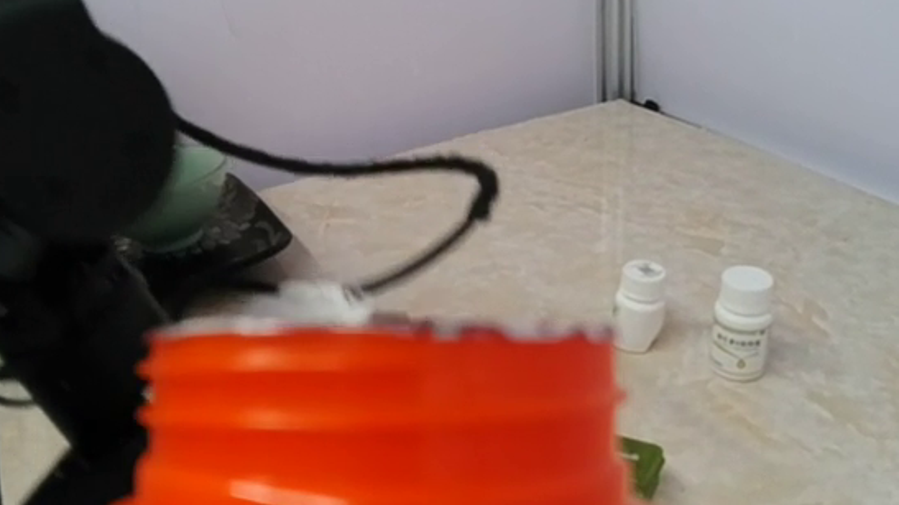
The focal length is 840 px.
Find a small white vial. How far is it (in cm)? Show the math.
Location: (740, 339)
Opposite edges: (735, 381), (750, 266)
Apparent size = sqrt((750 - 735)**2 + (381 - 266)**2) = 116 px
Physical size ~ 6.5 cm
Distance = focal length * physical size / apparent size = 840 * 6.5 / 116 = 47.1 cm
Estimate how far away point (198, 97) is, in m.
0.775
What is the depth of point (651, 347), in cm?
49.5
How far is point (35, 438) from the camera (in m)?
0.488
